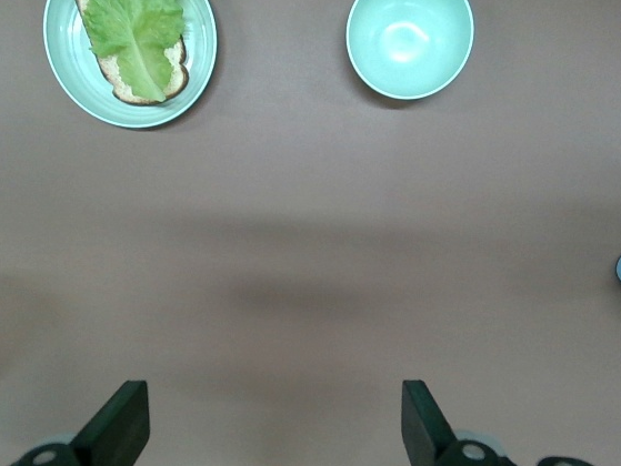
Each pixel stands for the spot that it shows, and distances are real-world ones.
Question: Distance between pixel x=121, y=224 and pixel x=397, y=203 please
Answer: 357 mm

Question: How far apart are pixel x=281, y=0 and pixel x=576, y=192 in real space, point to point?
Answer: 435 mm

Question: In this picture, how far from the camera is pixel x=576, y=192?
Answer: 546 mm

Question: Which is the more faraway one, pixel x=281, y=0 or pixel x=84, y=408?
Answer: pixel x=84, y=408

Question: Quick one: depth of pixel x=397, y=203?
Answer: 550 mm

